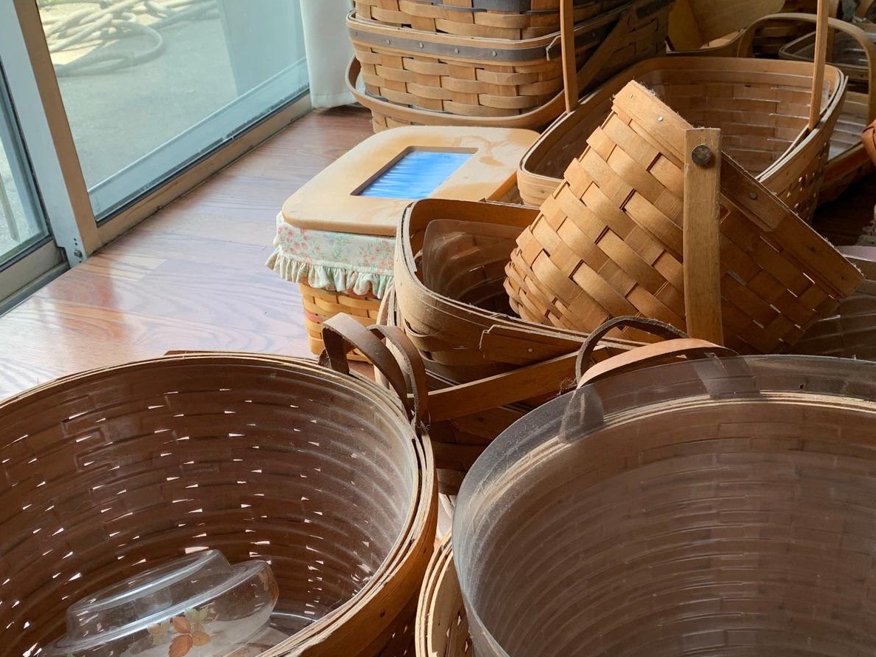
(1) quick check: point x=818, y=442 or the rectangular basket at x=496, y=66 closer to cam?
Solution: Point x=818, y=442
(2) How far away does the basket lid sit from the point where this was shot?
Solution: 1.27 m
(3) depth of point x=684, y=20
Solution: 1.49 m
(4) Farther one, point x=167, y=492 or point x=18, y=202?
Solution: Point x=18, y=202
(5) How long would a straight line from the basket lid at x=407, y=174 to the rectangular basket at x=496, y=66 be?
Solution: 0.17 m
(6) What's the 3D distance point x=818, y=442 to point x=167, y=492?
Solution: 0.46 m
